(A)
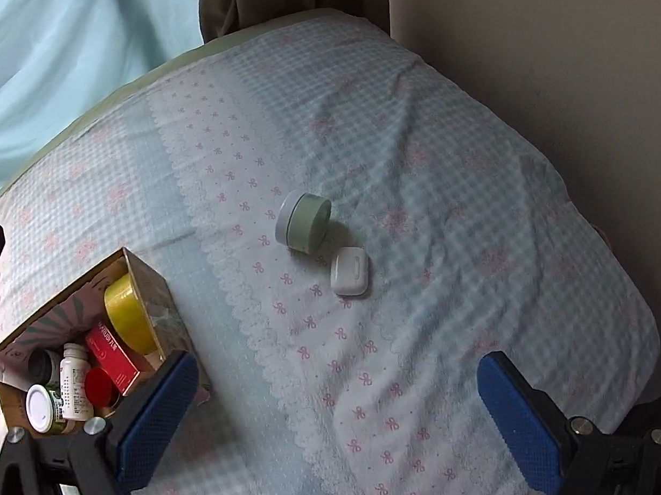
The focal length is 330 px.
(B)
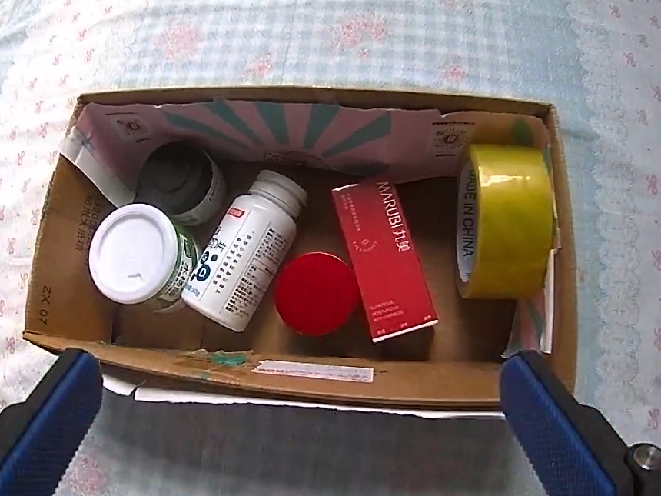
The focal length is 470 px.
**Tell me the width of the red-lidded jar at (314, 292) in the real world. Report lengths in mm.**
52 millimeters.

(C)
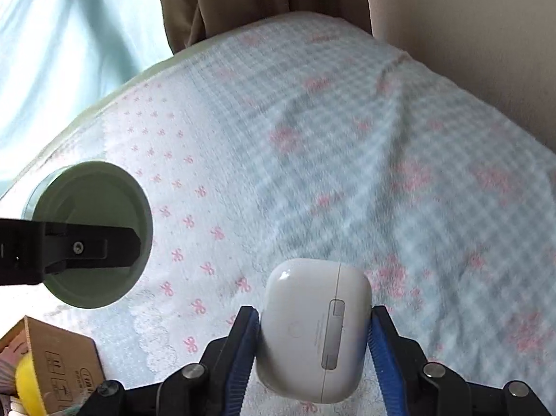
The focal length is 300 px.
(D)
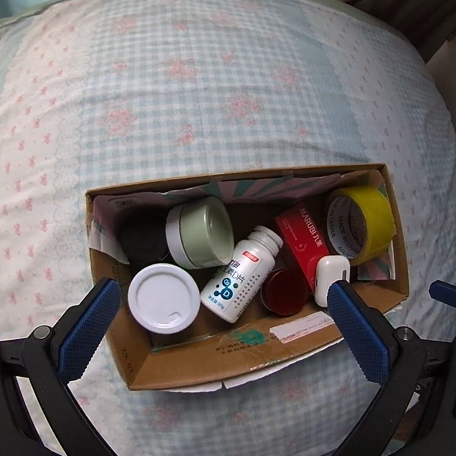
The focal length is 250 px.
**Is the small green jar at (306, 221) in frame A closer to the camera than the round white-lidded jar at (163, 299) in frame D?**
Nope.

